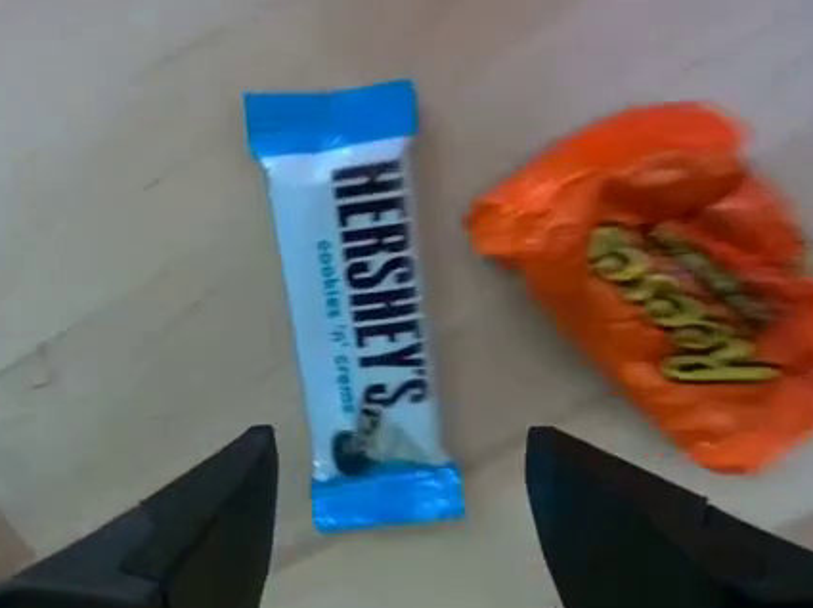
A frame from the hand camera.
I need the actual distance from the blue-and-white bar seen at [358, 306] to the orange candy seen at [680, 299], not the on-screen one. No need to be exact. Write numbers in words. Sixty-three millimetres
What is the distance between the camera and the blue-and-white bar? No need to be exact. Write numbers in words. One hundred twenty-eight millimetres
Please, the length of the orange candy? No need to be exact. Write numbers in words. Eighty millimetres
